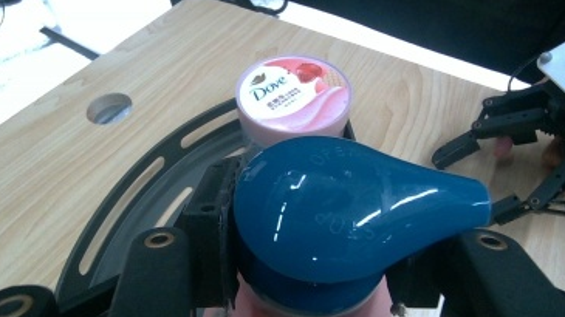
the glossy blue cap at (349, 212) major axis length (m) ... 0.049
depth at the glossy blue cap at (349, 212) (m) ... 0.074
